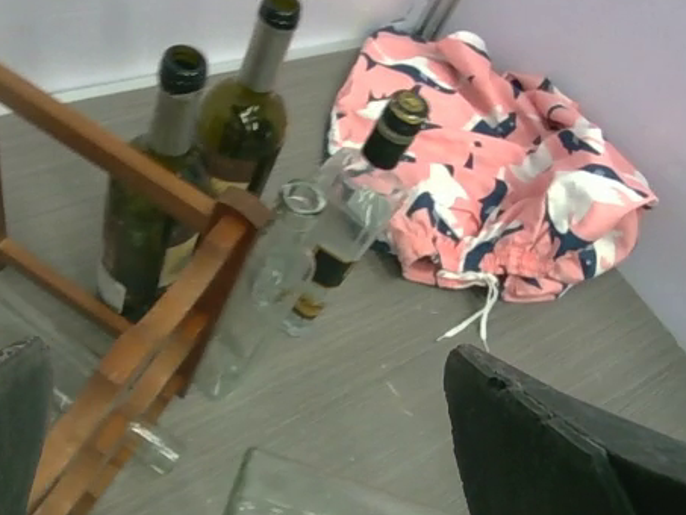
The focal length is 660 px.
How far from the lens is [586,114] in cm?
87.7

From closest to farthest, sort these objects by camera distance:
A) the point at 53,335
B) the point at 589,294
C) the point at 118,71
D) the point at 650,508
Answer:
the point at 650,508 → the point at 53,335 → the point at 118,71 → the point at 589,294

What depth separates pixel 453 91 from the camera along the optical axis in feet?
2.90

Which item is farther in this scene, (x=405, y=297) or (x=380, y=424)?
(x=405, y=297)

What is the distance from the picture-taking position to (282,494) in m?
0.55

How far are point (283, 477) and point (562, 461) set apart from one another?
0.50 m

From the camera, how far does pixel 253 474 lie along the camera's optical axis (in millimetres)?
552

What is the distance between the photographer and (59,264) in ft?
1.93

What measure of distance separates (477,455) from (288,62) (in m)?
0.79

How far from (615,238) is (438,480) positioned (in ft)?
1.13

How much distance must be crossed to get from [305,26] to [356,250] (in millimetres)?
472

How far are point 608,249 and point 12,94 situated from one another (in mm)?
633

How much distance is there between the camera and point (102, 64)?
730 mm

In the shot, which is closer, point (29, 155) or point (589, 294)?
point (29, 155)

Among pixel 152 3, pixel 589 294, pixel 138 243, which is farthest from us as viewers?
pixel 589 294

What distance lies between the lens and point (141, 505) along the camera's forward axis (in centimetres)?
50.4

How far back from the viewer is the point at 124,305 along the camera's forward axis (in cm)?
53.5

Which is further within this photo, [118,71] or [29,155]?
[118,71]

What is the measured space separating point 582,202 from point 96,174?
505mm

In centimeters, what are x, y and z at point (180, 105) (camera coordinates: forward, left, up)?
(38.6, 9.8, 9.2)

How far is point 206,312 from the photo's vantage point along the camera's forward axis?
17.38 inches

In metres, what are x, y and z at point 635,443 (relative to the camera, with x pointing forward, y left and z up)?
(0.090, -0.037, -0.024)

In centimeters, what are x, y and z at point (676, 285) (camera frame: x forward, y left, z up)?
(84.5, -39.7, -3.5)
